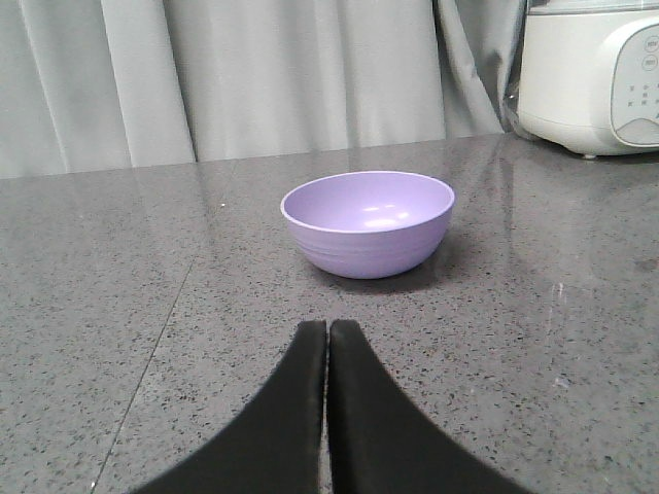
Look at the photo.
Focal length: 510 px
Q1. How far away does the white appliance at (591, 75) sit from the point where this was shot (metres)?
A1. Roughly 0.568 m

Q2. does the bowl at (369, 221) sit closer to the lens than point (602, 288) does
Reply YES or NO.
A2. NO

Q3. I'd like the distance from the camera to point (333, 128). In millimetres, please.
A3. Roughly 775 mm

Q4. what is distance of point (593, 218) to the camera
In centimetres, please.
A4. Roughly 46.7 cm

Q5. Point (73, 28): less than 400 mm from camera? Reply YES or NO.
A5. NO

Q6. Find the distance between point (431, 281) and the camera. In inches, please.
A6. Roughly 15.2 in

